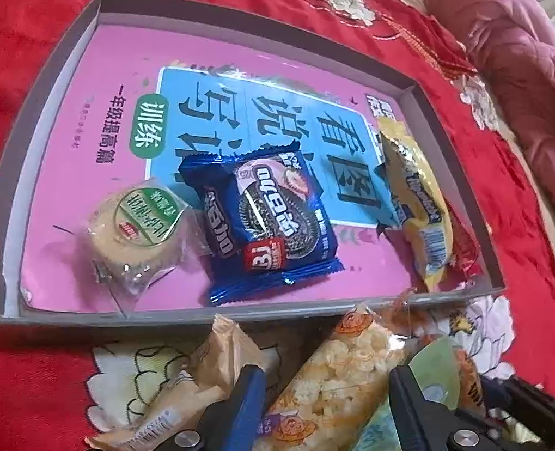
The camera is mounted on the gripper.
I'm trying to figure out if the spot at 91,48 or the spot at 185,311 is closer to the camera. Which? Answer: The spot at 185,311
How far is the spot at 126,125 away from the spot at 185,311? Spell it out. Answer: One hundred twelve millimetres
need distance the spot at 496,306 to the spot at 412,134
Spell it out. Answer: One hundred seventy-six millimetres
